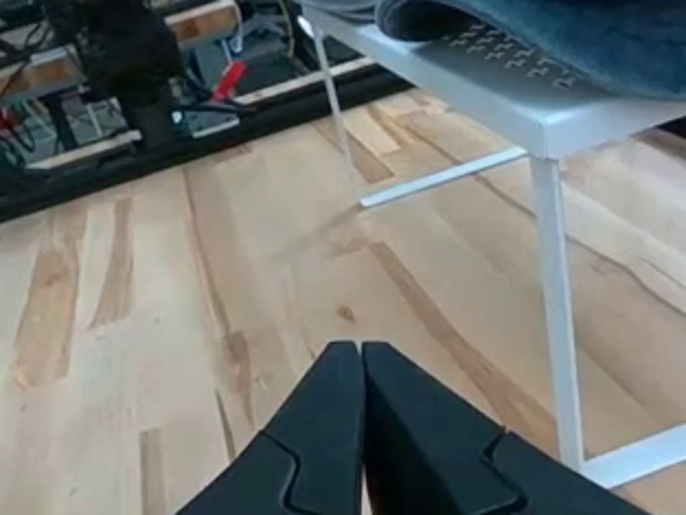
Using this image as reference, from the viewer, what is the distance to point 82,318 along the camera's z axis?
19.69 inches

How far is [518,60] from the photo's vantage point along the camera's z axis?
253 mm

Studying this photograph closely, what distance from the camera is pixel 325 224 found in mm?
541

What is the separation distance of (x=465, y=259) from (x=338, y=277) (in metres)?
0.082

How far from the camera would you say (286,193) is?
61.3 centimetres

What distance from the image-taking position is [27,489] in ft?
1.153

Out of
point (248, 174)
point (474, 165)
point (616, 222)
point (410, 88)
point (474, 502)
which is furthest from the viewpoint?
point (410, 88)

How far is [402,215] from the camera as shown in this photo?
525mm

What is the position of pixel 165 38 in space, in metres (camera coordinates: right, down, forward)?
(-0.169, -0.208, 0.669)

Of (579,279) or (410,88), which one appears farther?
(410,88)

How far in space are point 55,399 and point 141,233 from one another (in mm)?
225

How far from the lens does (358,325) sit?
1.361 feet

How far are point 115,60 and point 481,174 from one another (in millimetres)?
358

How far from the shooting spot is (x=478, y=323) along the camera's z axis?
38.8 centimetres

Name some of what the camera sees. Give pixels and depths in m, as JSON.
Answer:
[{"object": "stand", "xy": [570, 110], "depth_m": 0.201}]

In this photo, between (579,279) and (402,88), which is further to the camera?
(402,88)

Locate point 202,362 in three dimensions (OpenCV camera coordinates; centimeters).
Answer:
(-8.3, 6.2, 41.7)

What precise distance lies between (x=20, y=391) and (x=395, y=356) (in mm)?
402
